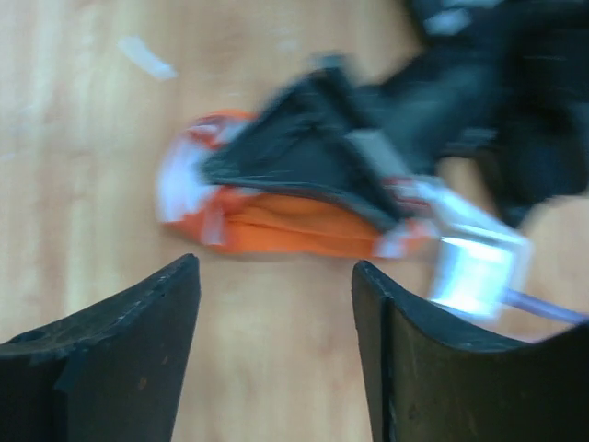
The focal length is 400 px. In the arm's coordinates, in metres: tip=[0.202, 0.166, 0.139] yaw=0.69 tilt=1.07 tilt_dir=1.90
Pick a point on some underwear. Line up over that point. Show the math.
Underwear: at (291, 228)
Spot straight below the gripper: (177, 260)
Error right in the image ≈ 0.070 m
Error up in the image ≈ 0.022 m
Image right, in the arm's axes = (cos(yaw), sin(yaw)) = (cos(0.69), sin(0.69)) = (0.771, 0.637)
Image up, in the arm's axes = (-sin(yaw), cos(yaw)) = (-0.637, 0.771)
Move = error right × image right + error up × image up = 0.070 × (0.771, 0.637) + 0.022 × (-0.637, 0.771) = (0.040, 0.062) m
Target = tip + move = (0.202, 0.166) + (0.040, 0.062) = (0.242, 0.228) m
Length of the move = √(0.040² + 0.062²) = 0.074 m
Lined up before the move (within 0.02 m)? 0.074 ≥ 0.02, so no
